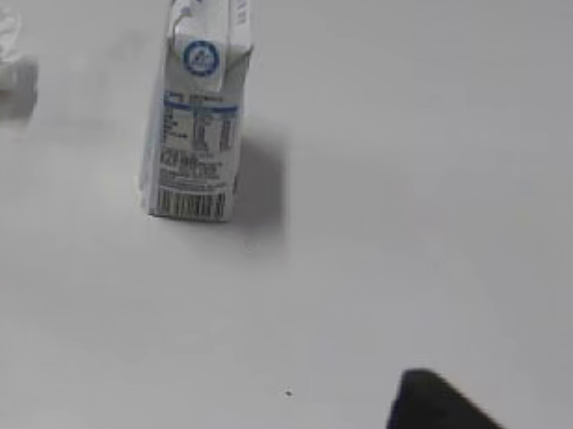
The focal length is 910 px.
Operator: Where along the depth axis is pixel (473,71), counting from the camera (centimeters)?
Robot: Roughly 52.9cm from the viewpoint.
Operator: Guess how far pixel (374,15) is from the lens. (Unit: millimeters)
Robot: Maybe 550mm.
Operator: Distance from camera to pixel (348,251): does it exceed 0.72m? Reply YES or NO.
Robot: NO
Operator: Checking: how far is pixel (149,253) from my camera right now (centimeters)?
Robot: Depth: 40.5cm.
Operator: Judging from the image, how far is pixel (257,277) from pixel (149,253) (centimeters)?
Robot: ~5.0cm
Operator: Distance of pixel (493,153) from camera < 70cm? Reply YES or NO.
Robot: YES
